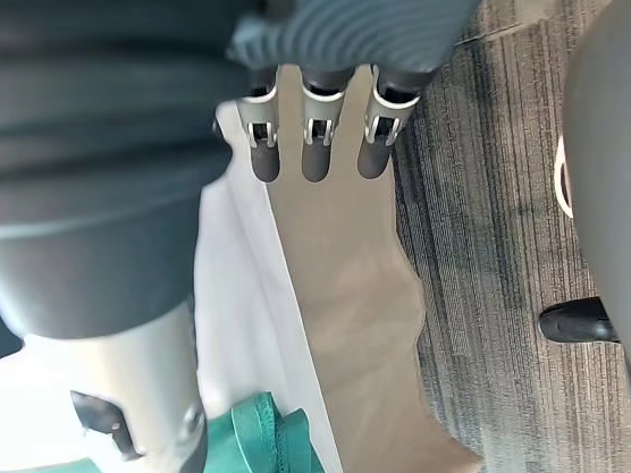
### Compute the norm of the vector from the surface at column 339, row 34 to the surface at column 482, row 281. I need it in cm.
about 97.8 cm

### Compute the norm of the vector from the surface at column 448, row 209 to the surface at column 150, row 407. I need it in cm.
about 92.6 cm

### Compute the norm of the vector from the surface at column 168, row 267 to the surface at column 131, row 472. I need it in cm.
about 4.9 cm

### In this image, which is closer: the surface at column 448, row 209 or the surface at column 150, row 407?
the surface at column 150, row 407

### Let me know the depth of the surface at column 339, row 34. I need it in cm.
about 6.5 cm

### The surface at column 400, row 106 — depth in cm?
about 12.5 cm

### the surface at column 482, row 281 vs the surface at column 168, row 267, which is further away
the surface at column 482, row 281

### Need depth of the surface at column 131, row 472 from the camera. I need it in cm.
about 6.9 cm

